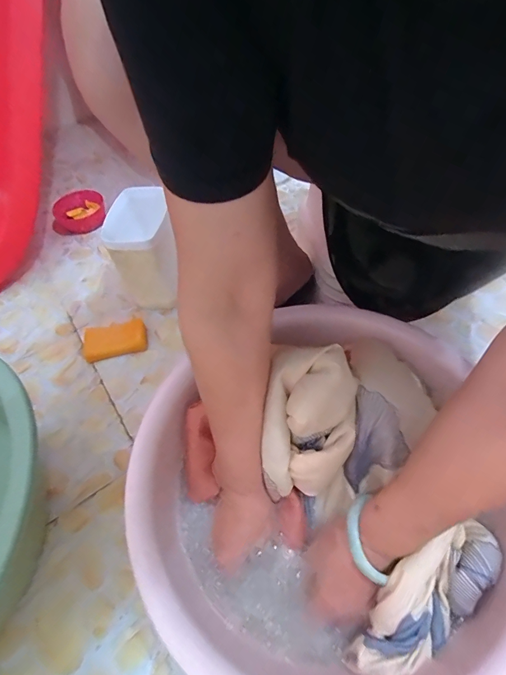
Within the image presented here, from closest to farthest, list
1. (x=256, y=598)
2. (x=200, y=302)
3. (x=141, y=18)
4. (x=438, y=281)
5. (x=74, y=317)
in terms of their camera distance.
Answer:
(x=141, y=18), (x=200, y=302), (x=256, y=598), (x=438, y=281), (x=74, y=317)

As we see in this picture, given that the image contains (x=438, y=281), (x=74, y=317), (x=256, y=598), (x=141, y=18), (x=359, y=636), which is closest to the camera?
(x=141, y=18)

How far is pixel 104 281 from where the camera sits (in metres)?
0.730

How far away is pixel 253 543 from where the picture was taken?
0.375m

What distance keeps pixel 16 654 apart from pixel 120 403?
0.994 feet

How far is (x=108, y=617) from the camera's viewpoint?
410mm

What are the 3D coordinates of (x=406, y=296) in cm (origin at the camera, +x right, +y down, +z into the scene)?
(20.7, -5.5, 48.1)

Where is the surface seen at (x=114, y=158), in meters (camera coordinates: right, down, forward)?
(-0.398, -0.516, 1.026)

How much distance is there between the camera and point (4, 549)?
319 mm

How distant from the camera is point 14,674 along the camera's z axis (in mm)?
379

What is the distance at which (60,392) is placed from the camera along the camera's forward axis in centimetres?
58.5

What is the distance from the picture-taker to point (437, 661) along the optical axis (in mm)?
304

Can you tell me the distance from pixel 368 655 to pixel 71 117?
147.5 centimetres

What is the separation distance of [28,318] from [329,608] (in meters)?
0.677

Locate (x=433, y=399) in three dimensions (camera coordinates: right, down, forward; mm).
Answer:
(197, 67, 389)

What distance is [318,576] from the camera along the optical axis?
1.172 feet

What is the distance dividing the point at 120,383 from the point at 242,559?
346 millimetres

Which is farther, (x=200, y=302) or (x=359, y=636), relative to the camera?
(x=359, y=636)

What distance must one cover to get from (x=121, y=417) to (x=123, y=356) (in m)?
0.115

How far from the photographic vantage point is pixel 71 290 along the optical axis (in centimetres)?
73.0

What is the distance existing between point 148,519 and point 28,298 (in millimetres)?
568

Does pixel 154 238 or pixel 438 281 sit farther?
pixel 154 238

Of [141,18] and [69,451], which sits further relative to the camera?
[69,451]
